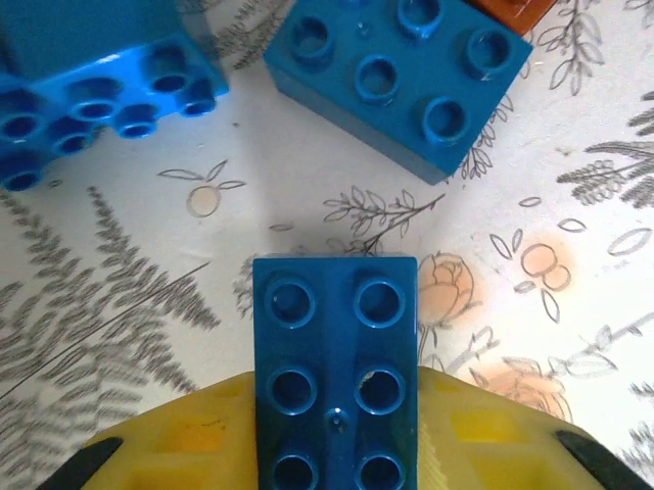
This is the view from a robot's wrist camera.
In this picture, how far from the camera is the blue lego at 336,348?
The blue lego at 336,348 is at a depth of 0.078 m.

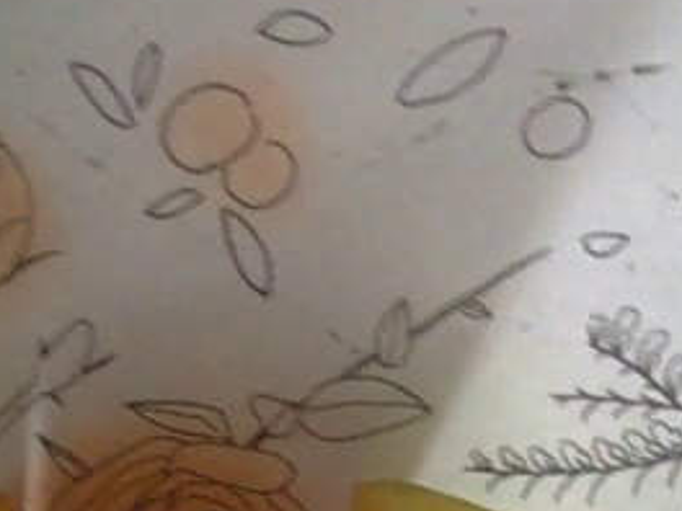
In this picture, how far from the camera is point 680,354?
Point 680,354 is at a depth of 0.103 m.

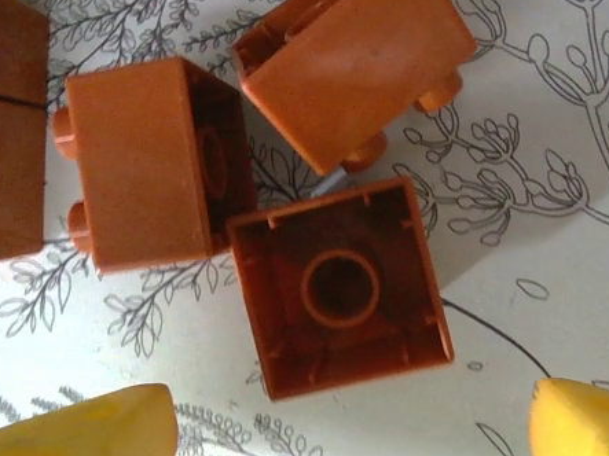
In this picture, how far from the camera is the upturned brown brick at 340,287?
The upturned brown brick at 340,287 is at a depth of 0.099 m.

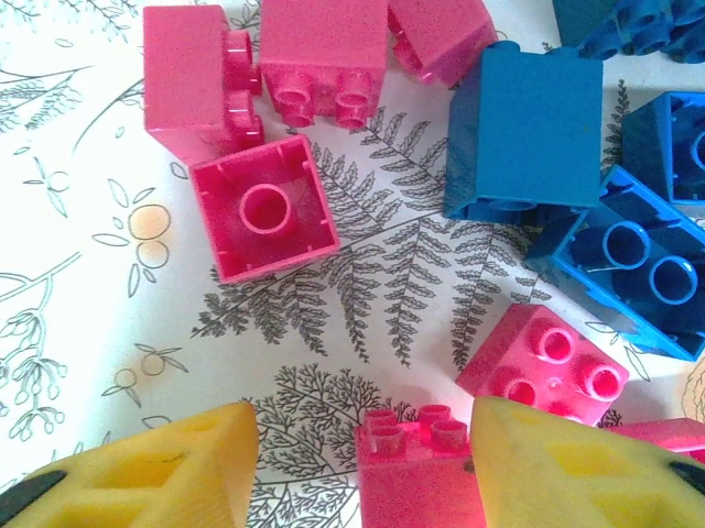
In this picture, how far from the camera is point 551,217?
Point 551,217 is at a depth of 0.123 m.

